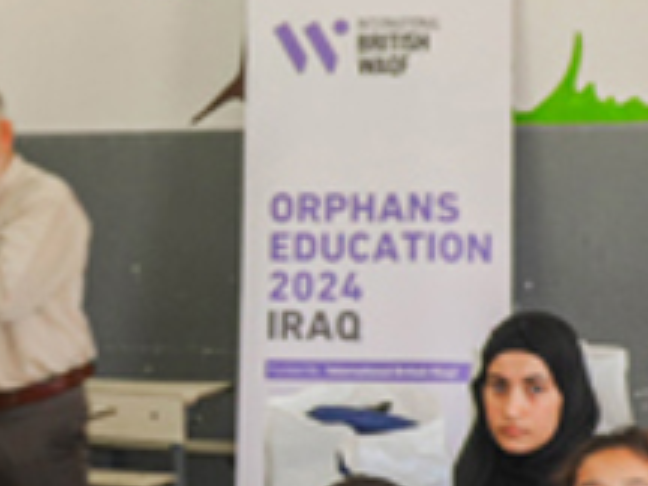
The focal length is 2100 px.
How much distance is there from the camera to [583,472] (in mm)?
2854

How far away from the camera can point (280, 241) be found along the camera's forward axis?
6.41 meters

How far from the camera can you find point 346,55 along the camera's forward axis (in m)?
6.36

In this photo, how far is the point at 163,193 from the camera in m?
7.11

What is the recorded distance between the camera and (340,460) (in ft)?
10.2

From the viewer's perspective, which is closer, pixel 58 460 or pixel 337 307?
pixel 58 460

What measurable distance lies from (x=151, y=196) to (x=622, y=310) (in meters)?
1.63

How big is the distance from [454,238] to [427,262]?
0.11m

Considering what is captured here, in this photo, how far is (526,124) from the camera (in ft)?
21.8

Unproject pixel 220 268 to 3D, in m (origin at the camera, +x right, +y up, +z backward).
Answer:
(-0.35, -0.09, -7.09)

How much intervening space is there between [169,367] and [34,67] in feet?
3.72

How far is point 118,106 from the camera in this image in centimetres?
715

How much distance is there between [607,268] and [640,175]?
30cm

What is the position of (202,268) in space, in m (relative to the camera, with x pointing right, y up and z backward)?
(-0.41, -0.09, -7.11)

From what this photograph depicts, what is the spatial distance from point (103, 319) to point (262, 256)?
106 centimetres

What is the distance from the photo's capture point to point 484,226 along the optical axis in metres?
6.27

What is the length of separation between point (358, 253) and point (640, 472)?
352 centimetres

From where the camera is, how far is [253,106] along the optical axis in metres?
6.46

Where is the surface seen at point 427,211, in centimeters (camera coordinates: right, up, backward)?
(30, 9, -630)

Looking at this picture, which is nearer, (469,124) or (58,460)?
(58,460)
